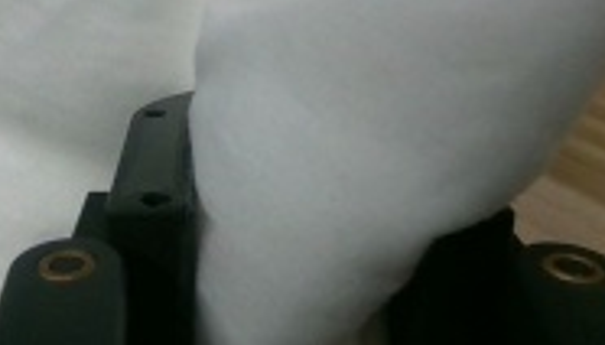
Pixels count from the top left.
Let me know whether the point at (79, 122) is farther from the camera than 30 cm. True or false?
false

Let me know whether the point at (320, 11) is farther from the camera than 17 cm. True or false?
false

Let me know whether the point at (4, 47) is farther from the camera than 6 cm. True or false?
true

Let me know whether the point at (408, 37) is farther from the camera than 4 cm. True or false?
true

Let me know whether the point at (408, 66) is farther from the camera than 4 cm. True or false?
true

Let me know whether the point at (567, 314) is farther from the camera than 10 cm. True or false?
false

